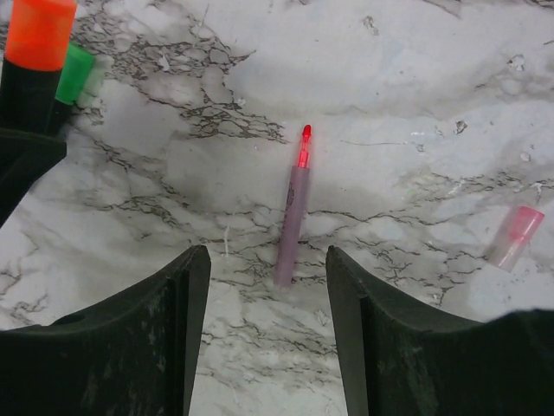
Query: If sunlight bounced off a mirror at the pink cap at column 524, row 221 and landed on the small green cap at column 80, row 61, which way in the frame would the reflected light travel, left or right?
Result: Left.
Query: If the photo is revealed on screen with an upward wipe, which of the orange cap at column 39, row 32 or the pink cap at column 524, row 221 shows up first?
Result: The pink cap.
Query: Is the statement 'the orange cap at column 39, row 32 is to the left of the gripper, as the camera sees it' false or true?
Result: True.
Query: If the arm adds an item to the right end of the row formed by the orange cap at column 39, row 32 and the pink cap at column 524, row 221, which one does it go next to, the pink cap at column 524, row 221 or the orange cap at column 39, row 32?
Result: The pink cap.
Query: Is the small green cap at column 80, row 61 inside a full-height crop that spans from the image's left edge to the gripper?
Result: Yes.
